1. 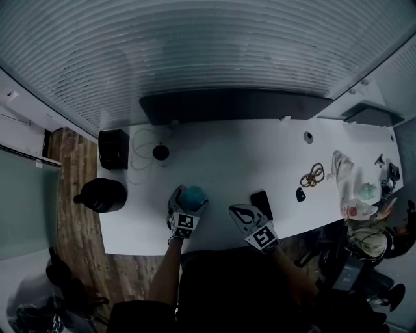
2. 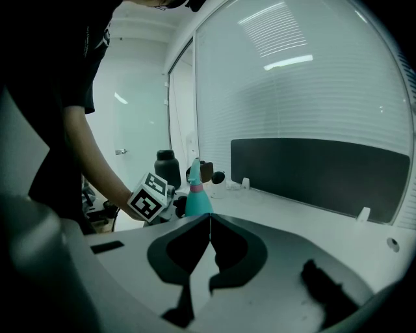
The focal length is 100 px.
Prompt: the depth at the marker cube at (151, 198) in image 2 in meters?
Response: I'd estimate 0.16m.

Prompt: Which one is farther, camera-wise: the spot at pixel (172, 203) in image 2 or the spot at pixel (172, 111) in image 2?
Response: the spot at pixel (172, 111) in image 2

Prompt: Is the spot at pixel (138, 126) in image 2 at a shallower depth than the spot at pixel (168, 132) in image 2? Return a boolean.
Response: true

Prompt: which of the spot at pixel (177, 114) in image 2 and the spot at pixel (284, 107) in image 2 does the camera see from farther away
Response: The spot at pixel (177, 114) in image 2 is further away.

